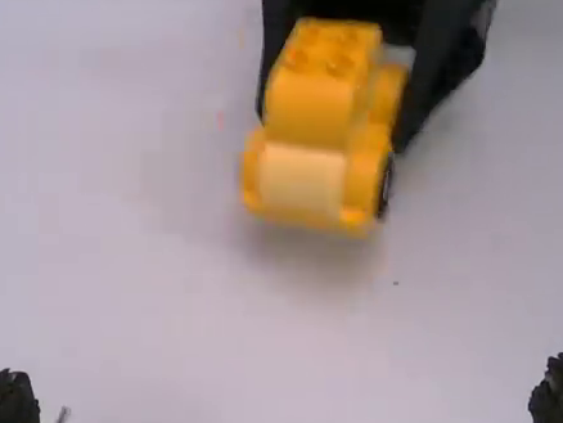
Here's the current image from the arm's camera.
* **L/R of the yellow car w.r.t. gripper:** right
